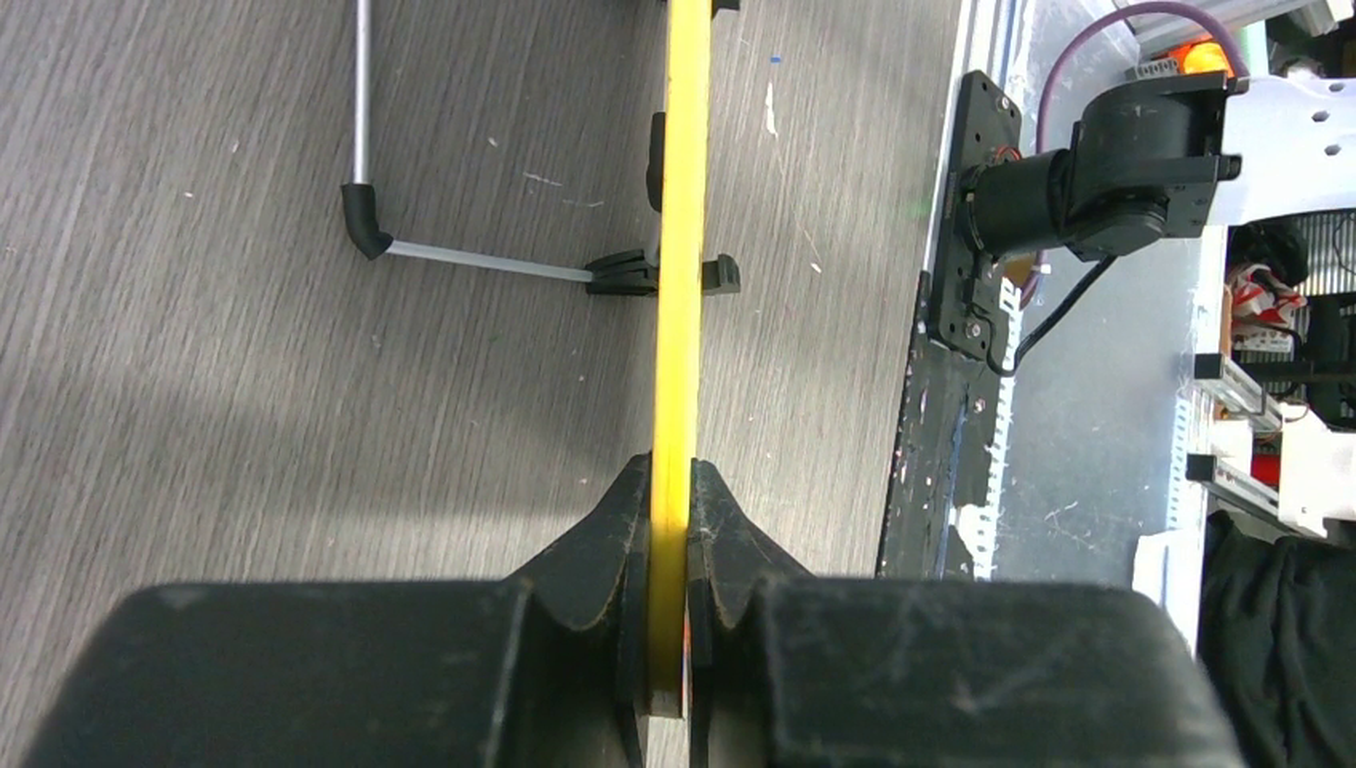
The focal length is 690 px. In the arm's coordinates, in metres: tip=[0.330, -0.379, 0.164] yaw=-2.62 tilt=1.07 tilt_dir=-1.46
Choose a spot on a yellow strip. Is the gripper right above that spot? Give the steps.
Yellow strip: pixel (685, 44)
Where the gripper would land: (454, 454)
Error right in the image ~ -0.025 m (measured in the arm's xy plane; from this camera angle, the point appears right of the landing spot)
Error up in the image ~ 0.066 m
Image right, in the arm's axes = (cos(yaw), sin(yaw)) = (cos(-2.62), sin(-2.62)) = (-0.867, -0.498)
Image up, in the arm's axes = (-sin(yaw), cos(yaw)) = (0.498, -0.867)
Move = error right * image right + error up * image up = -0.025 * (-0.867, -0.498) + 0.066 * (0.498, -0.867) = (0.055, -0.045) m
Goal = tip + move = (0.330, -0.379) + (0.055, -0.045) = (0.385, -0.424) m
Distance to move = sqrt(0.055**2 + (-0.045)**2) = 0.071 m
Lined up (within 0.02 m)? 0.071 >= 0.02, so no
